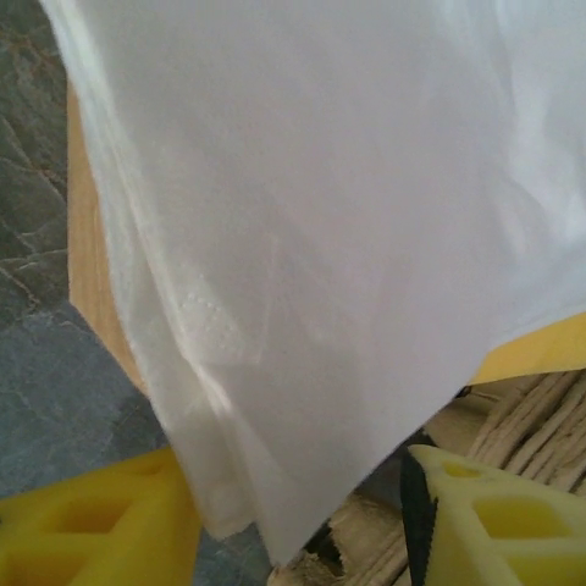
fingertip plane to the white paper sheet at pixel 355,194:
24 millimetres
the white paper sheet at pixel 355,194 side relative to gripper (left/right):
right
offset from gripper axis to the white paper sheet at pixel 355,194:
right: 10 millimetres, up: 48 millimetres
